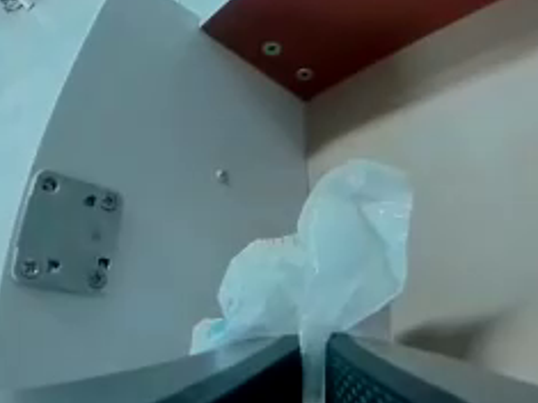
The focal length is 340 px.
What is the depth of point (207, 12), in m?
0.186
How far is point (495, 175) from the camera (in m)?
0.147
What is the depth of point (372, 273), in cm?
10.7
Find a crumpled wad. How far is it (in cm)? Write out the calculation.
Position in the image: (328, 246)
Edges: (268, 239), (367, 318)
Size in the image = sqrt((367 - 268)^2 + (318 - 239)^2) = 127 px
Physical size ≈ 4.1 cm
Depth = focal length * physical size / size in the image = 340 * 4.1 / 127 = 11.0 cm
